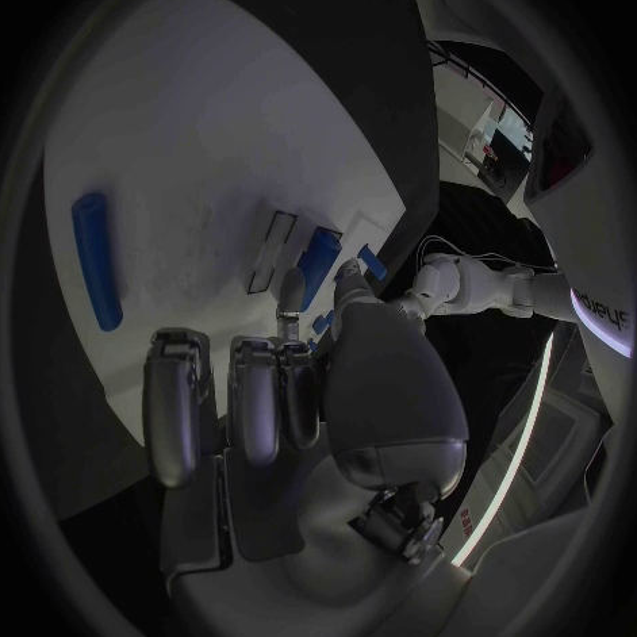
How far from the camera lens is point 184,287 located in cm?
9.2

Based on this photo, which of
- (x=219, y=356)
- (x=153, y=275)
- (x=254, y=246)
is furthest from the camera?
(x=219, y=356)

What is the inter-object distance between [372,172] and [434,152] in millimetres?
177

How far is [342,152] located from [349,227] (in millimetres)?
79

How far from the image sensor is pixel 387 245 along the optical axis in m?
0.334

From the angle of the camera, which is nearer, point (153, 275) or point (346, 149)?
point (153, 275)

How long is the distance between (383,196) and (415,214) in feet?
0.692

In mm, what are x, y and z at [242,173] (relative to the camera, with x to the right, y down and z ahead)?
(-38, -59, 77)

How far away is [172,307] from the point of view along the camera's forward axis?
0.093m

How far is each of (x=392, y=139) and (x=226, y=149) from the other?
152 millimetres

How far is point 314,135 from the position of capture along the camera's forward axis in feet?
0.289

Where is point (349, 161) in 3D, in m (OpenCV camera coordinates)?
(0.025, -0.098, 0.121)

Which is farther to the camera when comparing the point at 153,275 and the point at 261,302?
the point at 261,302

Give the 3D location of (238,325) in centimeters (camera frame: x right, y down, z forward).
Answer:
(-7.4, 0.5, 16.0)

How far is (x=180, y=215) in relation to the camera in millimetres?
67

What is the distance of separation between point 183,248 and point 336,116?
10.9 centimetres

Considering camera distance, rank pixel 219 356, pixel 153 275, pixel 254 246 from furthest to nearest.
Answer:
pixel 219 356, pixel 254 246, pixel 153 275

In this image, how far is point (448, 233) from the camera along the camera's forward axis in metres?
0.965

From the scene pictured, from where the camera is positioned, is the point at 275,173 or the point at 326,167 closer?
the point at 275,173

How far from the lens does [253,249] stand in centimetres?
11.1

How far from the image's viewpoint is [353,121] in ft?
0.314

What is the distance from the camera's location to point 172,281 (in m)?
0.083
